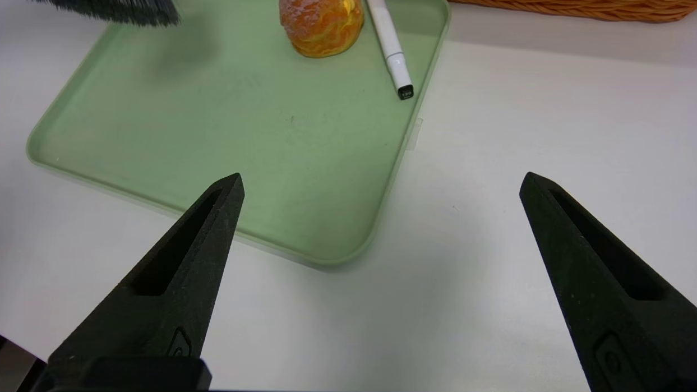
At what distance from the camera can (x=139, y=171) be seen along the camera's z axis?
33.9 centimetres

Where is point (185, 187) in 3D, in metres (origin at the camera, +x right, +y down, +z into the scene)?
(-0.144, -0.008, 0.320)

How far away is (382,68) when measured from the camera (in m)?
0.324

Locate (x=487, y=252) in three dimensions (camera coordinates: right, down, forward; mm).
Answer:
(94, 39, 246)

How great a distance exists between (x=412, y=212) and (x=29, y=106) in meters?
0.452

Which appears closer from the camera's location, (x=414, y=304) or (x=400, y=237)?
(x=414, y=304)

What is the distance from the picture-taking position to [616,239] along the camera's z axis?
8.3cm

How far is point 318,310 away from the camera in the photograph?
0.255 m

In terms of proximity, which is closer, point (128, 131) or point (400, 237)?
point (400, 237)

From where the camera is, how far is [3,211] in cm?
35.7

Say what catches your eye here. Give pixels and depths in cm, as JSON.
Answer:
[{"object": "white marker", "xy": [391, 46], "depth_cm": 30.7}, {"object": "pinkish bun", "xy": [321, 24], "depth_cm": 31.0}]

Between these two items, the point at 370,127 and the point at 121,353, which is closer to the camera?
the point at 121,353

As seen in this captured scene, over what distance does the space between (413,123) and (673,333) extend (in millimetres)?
247

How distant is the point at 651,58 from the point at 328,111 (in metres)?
0.254

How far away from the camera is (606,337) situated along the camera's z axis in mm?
73

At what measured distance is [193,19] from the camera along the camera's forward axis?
0.409 m

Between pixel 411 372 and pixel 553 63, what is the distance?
0.854 feet

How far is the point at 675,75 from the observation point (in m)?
0.267
